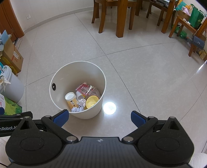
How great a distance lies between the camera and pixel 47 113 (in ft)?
1.904

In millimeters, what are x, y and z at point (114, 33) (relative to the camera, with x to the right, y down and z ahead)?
(162, -636, 1002)

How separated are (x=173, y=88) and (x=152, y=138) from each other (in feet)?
2.771

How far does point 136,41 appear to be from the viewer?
36.74 inches

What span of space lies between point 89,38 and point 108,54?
1.079ft

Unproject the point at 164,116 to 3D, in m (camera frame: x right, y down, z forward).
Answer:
(0.454, 0.203, 0.554)

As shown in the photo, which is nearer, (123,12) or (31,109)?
(31,109)

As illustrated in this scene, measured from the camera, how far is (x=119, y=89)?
664 millimetres

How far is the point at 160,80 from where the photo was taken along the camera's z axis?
694 mm

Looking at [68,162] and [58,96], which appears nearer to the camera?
[68,162]

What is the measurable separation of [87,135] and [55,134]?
0.525 meters

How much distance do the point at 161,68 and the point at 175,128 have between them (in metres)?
0.876

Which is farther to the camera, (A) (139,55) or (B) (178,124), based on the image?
(A) (139,55)

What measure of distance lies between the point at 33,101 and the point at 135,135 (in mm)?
781

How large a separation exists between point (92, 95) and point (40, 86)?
0.479 metres

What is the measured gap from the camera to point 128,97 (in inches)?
24.83

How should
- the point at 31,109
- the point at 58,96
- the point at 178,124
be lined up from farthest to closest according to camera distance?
the point at 31,109
the point at 58,96
the point at 178,124

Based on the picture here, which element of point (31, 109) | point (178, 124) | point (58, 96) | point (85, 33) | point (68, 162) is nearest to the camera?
point (68, 162)

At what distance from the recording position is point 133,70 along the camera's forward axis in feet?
2.430

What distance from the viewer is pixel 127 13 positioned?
1.407 meters

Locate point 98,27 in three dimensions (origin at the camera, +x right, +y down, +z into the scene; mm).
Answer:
(-24, -778, 1077)

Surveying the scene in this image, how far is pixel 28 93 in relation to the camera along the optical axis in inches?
25.57

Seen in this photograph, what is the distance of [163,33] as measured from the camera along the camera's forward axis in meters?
1.082
